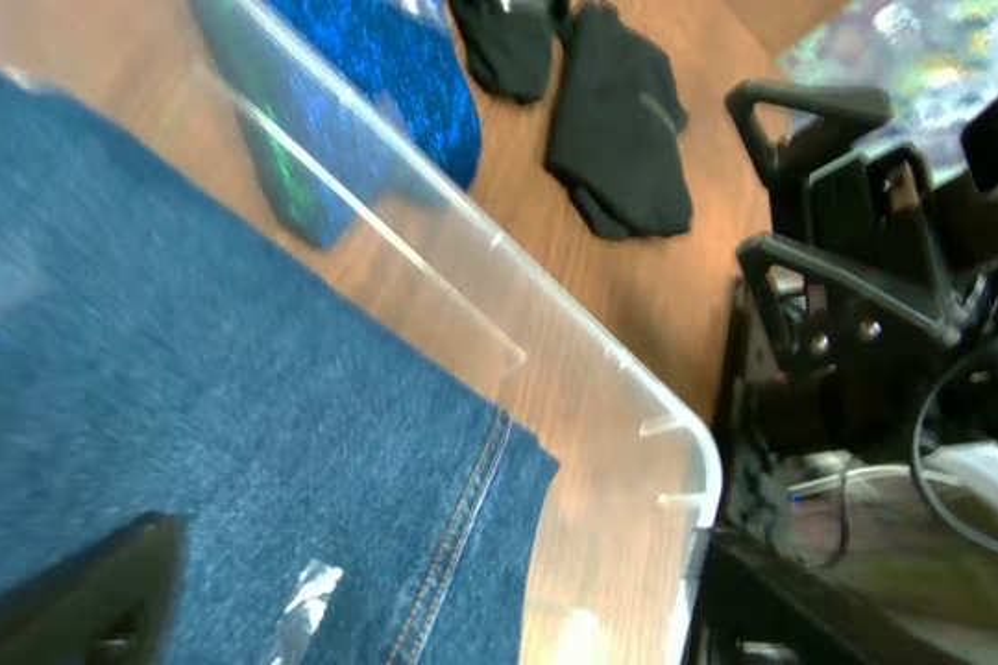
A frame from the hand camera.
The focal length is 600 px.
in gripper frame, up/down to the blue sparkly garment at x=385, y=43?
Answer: Target offset 7.1 cm up.
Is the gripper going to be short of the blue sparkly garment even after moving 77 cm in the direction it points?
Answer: No
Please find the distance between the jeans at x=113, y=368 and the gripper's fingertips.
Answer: Estimated at 15.8 cm.
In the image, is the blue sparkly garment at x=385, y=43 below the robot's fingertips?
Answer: No.
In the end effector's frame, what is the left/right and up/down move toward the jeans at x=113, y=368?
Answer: The gripper should go 11.2 cm left and 2.9 cm down.
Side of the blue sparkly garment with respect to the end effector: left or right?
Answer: Left, I think.
